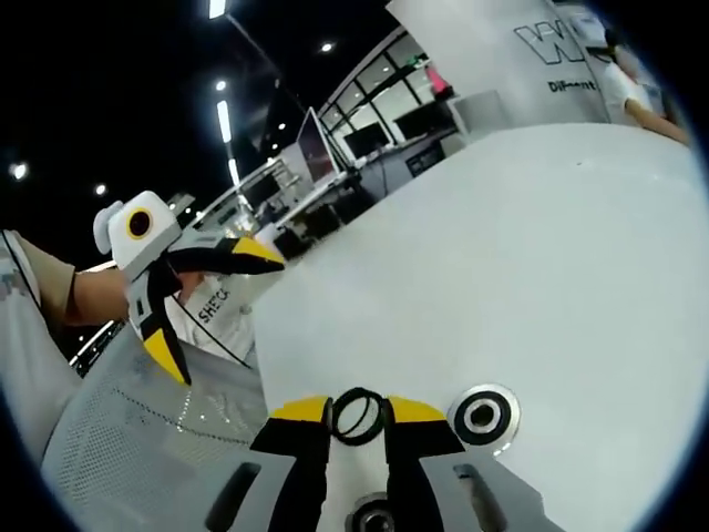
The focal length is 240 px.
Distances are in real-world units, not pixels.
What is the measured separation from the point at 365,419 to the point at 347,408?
21mm

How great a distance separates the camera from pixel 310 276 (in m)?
0.446

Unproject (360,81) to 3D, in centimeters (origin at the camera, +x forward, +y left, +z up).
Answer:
(285.2, -6.3, 333.4)

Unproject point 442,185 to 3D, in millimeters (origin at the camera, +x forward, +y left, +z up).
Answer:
(476, -194, 219)

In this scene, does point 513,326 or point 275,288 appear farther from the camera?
point 275,288

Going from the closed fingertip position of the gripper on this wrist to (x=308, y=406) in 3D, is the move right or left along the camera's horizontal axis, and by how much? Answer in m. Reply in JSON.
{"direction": "left", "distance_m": 0.025}

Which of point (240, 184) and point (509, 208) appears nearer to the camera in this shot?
point (509, 208)

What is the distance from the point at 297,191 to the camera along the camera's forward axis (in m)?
3.966

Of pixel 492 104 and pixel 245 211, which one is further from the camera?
pixel 245 211

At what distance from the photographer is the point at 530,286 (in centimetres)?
15.9

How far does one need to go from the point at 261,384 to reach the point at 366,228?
0.371 metres

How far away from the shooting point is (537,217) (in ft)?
0.706

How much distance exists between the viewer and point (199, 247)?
181mm

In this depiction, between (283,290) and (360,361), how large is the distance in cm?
31.2

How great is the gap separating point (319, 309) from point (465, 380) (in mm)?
225

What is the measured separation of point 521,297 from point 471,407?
105mm

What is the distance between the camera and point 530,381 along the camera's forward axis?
10.7 centimetres

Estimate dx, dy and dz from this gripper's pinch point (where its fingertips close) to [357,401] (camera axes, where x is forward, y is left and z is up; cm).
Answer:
(4.4, 0.4, -3.3)

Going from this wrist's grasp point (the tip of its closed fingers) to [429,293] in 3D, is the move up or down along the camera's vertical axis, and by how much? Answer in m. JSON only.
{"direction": "up", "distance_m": 0.051}

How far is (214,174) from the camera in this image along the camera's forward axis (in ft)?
11.416

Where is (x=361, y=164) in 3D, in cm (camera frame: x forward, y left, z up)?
(230.9, -5.2, 126.5)

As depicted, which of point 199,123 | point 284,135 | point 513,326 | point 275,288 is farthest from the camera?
point 284,135

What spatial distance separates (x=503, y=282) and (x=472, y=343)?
70 millimetres

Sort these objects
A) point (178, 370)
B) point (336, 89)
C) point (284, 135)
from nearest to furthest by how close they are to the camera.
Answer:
point (178, 370), point (336, 89), point (284, 135)

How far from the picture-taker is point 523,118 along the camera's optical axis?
4.272ft

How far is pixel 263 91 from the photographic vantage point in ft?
1.455

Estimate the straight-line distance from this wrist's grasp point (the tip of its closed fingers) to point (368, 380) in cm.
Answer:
6.0
